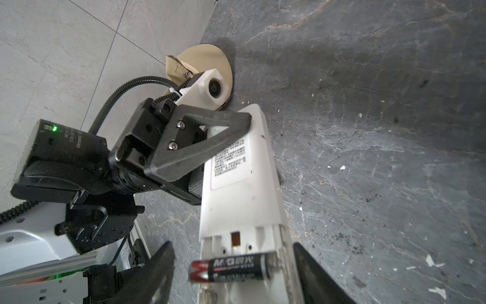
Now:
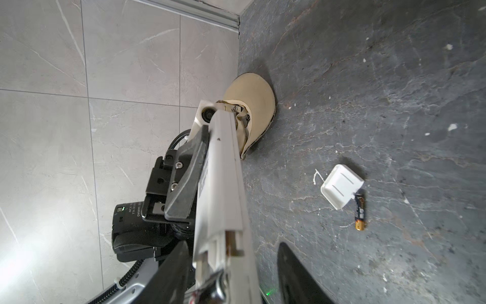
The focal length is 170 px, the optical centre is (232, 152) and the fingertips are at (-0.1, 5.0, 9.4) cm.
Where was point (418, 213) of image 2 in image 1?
[304, 218]
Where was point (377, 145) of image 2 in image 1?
[297, 162]
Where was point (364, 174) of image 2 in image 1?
[281, 181]
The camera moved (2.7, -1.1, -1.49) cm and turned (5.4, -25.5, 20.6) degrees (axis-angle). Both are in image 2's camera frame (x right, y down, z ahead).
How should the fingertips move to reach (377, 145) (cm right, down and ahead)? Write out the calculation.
Same point in image 1: (297, 162)
Lens distortion: small
Without the rotation = (297, 162) rotated by (-5.4, 25.5, -20.6) degrees = (412, 135)
Shift in x = 412 − 377 = 35 px
Pixels from centre = 412 − 232 = 180 px
Depth = (focal length × move right − pixels from centre × move ahead) ÷ shift = (170 × 2.7 − 180 × (-1.49)) ÷ 35 = (459 − (-268.2)) ÷ 35 = 727.2 ÷ 35 = 20.8 cm
Right of the camera = (x − centre x) × depth ÷ focal length = (377 − 232) × 20.8 ÷ 170 = 17.7 cm
Down from the camera = (y − centre y) × depth ÷ focal length = (145 − 152) × 20.8 ÷ 170 = -0.9 cm
Offset = (right, down, depth) − fingertips = (17.7, -0.9, 20.8) − (-0.1, 5.0, 9.4) = (17.8, -5.9, 11.4) cm
Between the fingers? no
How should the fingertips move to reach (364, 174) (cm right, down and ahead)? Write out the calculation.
Same point in image 1: (281, 181)
Lens distortion: small
Without the rotation = (281, 181) rotated by (-5.4, 25.5, -20.6) degrees = (397, 167)
Shift in x = 397 − 364 = 33 px
Pixels from centre = 397 − 232 = 165 px
Depth = (focal length × move right − pixels from centre × move ahead) ÷ shift = (170 × 2.7 − 165 × (-1.49)) ÷ 33 = (459 − (-245.85)) ÷ 33 = 704.85 ÷ 33 = 21.4 cm
Right of the camera ≈ 16.7 cm
Down from the camera ≈ 2.6 cm
Offset = (right, down, depth) − fingertips = (16.7, 2.6, 21.4) − (-0.1, 5.0, 9.4) = (16.8, -2.4, 12.0) cm
Between the fingers? no
